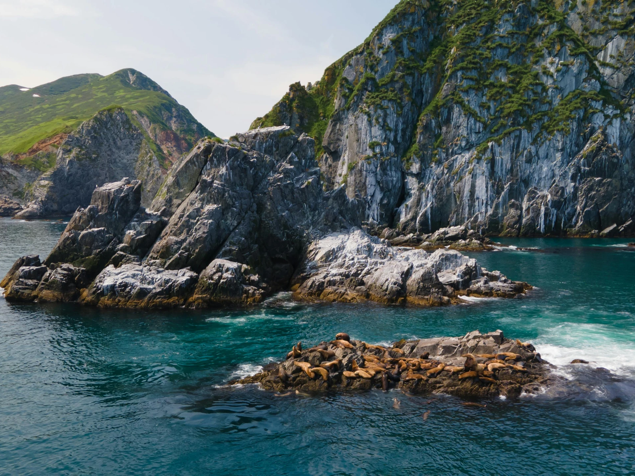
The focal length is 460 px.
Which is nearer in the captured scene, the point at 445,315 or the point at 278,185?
the point at 445,315

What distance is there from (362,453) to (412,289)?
34078 millimetres

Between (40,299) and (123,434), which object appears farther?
(40,299)

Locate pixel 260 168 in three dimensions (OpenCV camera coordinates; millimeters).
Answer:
(-8652, -10536, 70305)

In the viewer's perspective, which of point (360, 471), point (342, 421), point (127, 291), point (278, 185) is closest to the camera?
point (360, 471)

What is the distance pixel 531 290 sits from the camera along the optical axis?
6228 centimetres

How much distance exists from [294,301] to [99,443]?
33392mm

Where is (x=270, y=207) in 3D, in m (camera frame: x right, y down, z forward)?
(-6.88, -4.43, 67.70)

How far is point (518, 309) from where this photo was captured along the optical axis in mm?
51936

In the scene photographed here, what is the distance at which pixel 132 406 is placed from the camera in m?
30.1

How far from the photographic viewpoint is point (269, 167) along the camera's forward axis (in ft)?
234

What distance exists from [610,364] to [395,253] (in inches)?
1479

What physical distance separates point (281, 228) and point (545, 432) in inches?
1860

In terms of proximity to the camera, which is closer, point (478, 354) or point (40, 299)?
point (478, 354)

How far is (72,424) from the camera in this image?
27.9 meters

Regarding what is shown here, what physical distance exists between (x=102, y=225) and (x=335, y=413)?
47.1 m

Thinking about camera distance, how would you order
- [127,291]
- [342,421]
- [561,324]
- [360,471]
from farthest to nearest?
[127,291] > [561,324] > [342,421] > [360,471]

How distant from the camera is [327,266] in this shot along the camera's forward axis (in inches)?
2541

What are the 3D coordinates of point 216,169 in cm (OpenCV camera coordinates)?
(-1422, -966, 6557)

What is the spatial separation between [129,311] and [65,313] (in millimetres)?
6845

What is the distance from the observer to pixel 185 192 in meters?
66.5

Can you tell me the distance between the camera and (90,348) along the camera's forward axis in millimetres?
41274

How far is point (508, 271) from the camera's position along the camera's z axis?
248 feet
